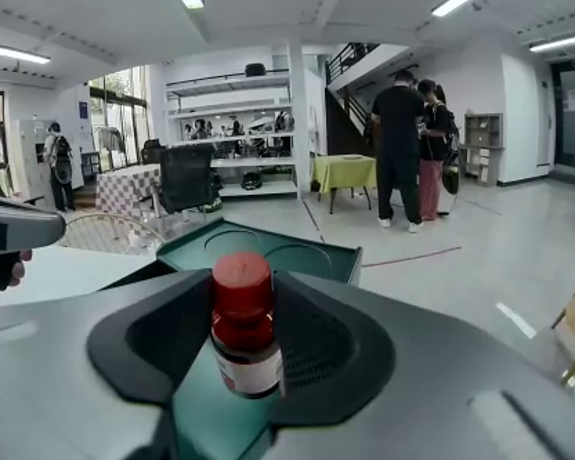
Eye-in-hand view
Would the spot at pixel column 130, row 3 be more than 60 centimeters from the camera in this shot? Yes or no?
Yes.
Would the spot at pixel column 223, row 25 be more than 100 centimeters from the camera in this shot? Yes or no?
Yes.
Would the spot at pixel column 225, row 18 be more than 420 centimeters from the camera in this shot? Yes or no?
No.
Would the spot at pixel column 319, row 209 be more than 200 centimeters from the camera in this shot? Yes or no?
Yes.
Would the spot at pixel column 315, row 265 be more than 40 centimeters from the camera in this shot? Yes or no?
No.
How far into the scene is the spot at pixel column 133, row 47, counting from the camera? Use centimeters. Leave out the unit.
205.3
